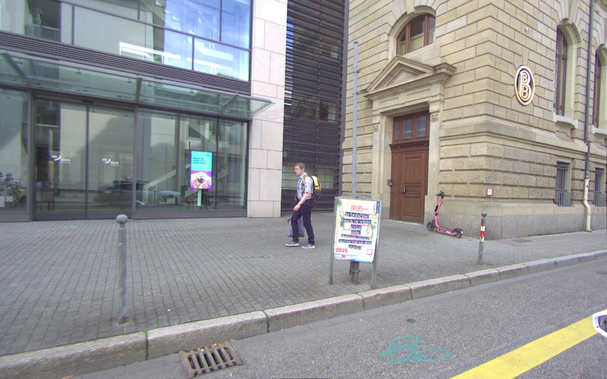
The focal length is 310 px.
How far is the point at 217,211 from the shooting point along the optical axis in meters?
10.7

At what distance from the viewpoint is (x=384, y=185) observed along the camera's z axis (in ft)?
40.5

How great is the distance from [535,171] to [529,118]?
70.0 inches

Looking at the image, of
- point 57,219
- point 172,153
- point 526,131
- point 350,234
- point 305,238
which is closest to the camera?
point 350,234

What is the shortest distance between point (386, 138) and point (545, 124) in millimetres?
5452

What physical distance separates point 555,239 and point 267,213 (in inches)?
360

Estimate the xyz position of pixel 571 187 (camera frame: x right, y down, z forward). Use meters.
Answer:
(10.49, -0.18, 12.31)

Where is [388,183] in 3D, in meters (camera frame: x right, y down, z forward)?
(3.31, -0.34, 12.48)

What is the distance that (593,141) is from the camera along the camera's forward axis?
13.7 meters

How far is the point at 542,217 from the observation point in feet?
35.7

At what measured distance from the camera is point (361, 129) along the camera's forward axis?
13.0 meters

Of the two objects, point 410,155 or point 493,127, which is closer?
point 493,127

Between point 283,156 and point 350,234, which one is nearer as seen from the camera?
point 350,234

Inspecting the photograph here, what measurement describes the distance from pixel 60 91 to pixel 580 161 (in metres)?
18.2

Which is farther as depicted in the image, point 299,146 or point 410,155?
point 299,146

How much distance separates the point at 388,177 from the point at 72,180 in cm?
2320

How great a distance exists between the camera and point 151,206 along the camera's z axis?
379 inches

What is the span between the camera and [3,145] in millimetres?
20923

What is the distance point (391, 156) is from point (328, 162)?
2.81 metres

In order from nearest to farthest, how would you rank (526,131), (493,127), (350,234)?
(350,234) < (493,127) < (526,131)

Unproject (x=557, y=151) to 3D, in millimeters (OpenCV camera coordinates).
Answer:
(9333, -1426, 11523)

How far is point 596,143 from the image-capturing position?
45.7 ft

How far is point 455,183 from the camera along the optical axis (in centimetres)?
962
